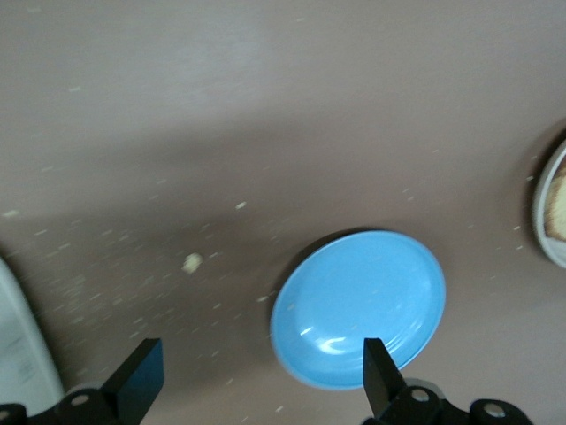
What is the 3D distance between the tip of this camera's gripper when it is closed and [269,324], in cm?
22.5

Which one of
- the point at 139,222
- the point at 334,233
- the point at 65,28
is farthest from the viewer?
the point at 334,233

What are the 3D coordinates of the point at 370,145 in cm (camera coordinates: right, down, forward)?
(8.4, -7.0, 34.0)

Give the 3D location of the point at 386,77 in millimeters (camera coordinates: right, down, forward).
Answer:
(95, -131, 322)

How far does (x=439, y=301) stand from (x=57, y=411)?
0.383 metres

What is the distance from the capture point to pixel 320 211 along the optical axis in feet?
1.151

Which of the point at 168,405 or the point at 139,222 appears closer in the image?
the point at 139,222

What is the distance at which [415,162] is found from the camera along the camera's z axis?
355 mm

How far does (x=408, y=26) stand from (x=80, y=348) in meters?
0.446

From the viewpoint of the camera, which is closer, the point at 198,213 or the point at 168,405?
the point at 198,213

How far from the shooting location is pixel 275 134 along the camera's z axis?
318 millimetres

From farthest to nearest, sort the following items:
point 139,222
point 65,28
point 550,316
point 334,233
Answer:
1. point 550,316
2. point 334,233
3. point 139,222
4. point 65,28

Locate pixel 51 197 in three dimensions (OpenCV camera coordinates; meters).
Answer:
(-0.204, -0.016, 0.296)

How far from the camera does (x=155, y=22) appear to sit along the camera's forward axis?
0.891 ft

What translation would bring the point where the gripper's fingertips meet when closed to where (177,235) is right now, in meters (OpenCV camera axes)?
(-0.094, -0.043, 0.165)

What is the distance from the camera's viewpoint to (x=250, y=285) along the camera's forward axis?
36.2cm

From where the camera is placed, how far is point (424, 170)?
36.0 centimetres

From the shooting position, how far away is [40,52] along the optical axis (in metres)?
0.263

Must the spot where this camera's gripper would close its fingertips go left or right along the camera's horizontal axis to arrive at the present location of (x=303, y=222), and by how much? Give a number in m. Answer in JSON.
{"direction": "right", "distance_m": 0.029}

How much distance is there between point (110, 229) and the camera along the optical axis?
31.5 cm

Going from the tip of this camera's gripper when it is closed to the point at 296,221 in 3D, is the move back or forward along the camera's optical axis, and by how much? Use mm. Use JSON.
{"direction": "forward", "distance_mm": 185}

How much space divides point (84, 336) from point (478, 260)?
0.447 meters

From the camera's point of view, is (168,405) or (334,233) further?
(168,405)

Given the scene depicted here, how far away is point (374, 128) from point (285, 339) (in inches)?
9.49

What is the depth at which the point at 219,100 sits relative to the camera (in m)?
0.299

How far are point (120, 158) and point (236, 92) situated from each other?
0.383ft

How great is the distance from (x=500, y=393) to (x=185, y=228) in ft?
1.664
